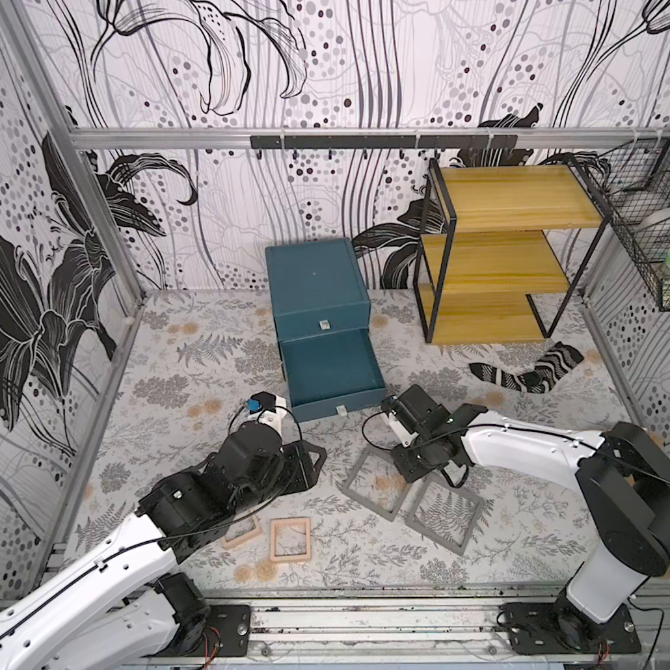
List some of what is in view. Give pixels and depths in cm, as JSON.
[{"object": "wooden metal shelf rack", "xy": [503, 252], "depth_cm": 108.4}, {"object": "black white striped sock", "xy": [559, 357], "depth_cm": 107.3}]
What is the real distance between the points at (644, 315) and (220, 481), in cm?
98.6
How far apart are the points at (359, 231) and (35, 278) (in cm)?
68.0
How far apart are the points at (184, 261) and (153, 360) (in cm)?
26.6
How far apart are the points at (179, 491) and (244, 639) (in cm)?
36.9
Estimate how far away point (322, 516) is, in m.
0.874
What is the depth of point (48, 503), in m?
0.920
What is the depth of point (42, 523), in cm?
90.2
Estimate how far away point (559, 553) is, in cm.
82.5
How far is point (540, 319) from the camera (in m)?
1.167
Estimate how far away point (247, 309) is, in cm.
120.7
